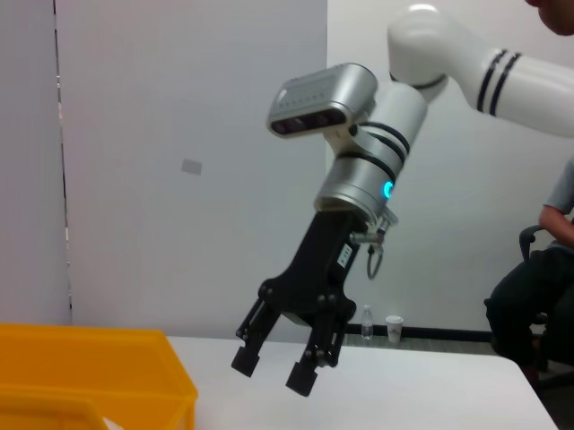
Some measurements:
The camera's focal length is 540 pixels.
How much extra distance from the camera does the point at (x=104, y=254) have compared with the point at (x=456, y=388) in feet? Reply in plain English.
The front-to-back separation from the point at (x=456, y=388) back to the point at (x=104, y=254) is 0.6 feet.
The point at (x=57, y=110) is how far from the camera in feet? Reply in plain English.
The distance between the lens and the point at (x=57, y=110) is 2.7 feet.
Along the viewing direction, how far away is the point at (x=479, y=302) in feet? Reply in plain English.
Seen from the camera, the point at (x=479, y=302) lies at a depth of 8.9 feet.
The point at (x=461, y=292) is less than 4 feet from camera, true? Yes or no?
No.
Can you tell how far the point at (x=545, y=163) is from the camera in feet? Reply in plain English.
The point at (x=545, y=163) has a depth from the camera of 8.3 feet.
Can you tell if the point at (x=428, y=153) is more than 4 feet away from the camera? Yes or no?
Yes.
